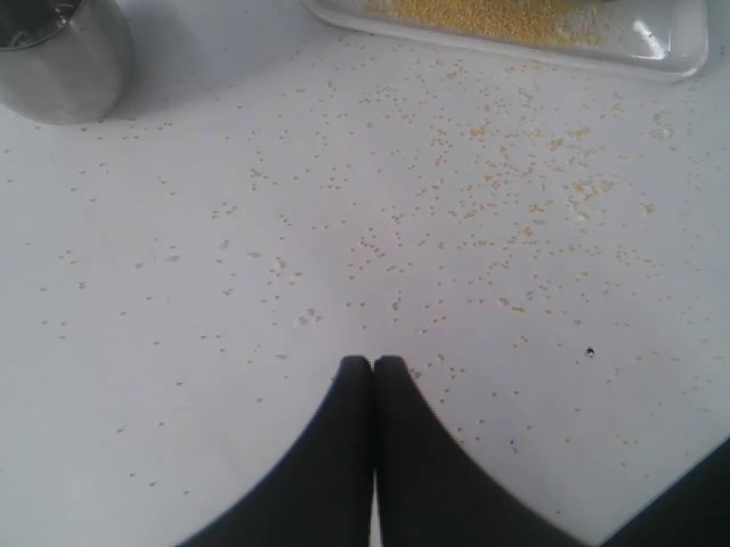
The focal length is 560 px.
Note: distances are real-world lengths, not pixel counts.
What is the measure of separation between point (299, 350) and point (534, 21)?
0.812 feet

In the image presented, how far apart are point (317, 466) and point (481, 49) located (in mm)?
321

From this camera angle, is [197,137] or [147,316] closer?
[147,316]

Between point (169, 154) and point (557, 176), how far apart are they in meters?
0.220

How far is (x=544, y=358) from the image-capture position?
29.4 centimetres

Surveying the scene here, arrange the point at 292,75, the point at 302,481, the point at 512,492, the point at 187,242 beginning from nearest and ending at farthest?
the point at 302,481 < the point at 512,492 < the point at 187,242 < the point at 292,75

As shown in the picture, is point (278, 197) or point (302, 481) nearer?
point (302, 481)

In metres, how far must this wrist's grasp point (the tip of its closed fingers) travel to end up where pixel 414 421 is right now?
0.032

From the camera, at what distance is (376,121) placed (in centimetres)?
32.7

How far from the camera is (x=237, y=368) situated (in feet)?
0.910

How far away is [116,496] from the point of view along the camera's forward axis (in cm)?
25.4

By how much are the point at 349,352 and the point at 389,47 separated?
0.185 m

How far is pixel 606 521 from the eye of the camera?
0.271 m

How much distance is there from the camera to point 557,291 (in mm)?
307

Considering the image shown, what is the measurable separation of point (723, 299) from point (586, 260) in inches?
3.12

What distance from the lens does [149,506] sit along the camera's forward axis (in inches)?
9.99

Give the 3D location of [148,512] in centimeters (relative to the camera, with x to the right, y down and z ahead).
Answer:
(-9.6, 11.8, 25.3)

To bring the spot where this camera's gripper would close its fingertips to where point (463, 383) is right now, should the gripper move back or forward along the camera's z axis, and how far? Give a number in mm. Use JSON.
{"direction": "forward", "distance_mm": 166}

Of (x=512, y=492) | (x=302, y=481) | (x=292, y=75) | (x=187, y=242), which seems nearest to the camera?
(x=302, y=481)

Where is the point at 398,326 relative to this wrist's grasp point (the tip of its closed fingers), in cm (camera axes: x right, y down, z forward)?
(1.7, 0.9, 17.2)

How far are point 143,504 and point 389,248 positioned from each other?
0.168 meters

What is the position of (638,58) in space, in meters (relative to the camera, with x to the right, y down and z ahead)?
(0.173, -0.120, 0.358)

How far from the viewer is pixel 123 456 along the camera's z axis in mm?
259

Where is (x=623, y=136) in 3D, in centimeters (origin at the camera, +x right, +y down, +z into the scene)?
(15.7, -6.8, 34.3)

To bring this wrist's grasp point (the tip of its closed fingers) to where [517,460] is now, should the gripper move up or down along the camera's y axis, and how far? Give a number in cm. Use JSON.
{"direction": "down", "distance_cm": 7.2}

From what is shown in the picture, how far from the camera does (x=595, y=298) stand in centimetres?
30.8

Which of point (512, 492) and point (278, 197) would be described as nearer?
point (512, 492)
